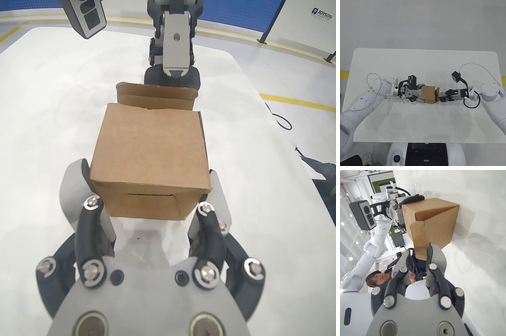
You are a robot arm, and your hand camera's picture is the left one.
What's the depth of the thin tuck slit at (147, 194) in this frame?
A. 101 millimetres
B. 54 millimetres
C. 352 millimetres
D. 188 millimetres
A

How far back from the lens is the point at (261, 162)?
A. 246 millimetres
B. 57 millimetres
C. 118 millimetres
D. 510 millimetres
A

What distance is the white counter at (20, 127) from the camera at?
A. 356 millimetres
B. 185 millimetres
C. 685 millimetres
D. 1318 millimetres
B

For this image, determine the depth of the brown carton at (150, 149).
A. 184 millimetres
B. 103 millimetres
B

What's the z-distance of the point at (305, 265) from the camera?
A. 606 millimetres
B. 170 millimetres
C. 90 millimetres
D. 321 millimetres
B

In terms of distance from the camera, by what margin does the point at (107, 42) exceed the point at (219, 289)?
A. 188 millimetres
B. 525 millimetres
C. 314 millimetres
C

